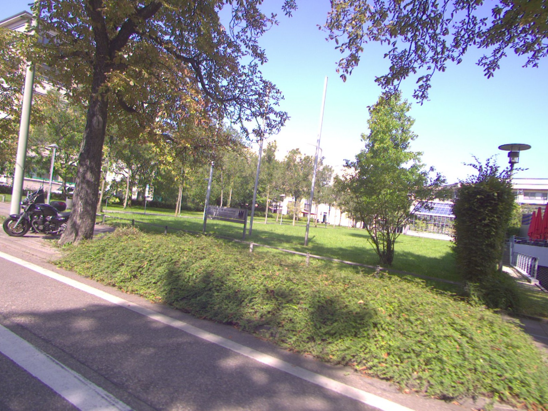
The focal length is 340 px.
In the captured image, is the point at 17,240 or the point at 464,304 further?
the point at 17,240

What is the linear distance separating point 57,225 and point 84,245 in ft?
8.84

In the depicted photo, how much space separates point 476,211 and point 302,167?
34.8m

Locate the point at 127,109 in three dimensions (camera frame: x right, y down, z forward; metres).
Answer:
(-4.77, -3.01, 11.22)

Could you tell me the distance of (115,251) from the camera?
22.8ft

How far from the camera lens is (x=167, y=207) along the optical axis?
45.1m

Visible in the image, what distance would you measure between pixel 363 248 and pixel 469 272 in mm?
9584

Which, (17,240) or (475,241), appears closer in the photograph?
(475,241)

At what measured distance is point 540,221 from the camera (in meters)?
32.5

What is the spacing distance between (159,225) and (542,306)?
15157 millimetres

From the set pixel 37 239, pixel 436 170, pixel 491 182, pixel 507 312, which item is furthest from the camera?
pixel 436 170

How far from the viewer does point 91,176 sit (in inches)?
354

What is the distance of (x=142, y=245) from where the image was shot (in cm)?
684

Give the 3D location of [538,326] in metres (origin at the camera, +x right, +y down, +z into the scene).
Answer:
(5.21, 2.29, 6.46)

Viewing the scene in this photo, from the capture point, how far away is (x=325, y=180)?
46115mm

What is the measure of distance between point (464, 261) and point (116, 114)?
11.5 m

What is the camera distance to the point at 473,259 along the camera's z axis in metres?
8.05

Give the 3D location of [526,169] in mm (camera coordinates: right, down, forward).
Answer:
(6606, -894, 8695)

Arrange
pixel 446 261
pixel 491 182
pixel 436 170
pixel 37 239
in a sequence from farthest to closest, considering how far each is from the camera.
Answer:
pixel 446 261, pixel 436 170, pixel 37 239, pixel 491 182

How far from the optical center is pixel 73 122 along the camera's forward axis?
2634cm

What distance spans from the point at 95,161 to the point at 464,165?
32.5ft

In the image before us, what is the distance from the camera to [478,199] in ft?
27.1
